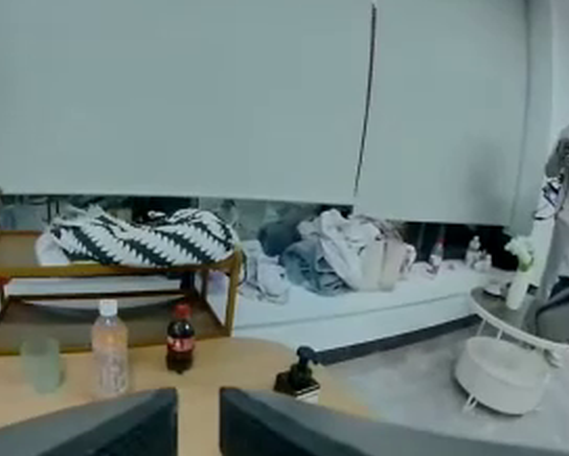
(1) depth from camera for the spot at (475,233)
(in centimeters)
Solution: 234.6 cm.
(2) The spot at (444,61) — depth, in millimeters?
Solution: 1657 mm.
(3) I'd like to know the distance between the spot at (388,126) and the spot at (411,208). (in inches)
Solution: 18.8 in.
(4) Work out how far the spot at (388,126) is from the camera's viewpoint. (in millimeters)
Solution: 1547 mm.
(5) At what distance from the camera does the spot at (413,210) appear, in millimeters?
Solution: 1782 mm.
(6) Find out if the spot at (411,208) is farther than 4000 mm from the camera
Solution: Nope.
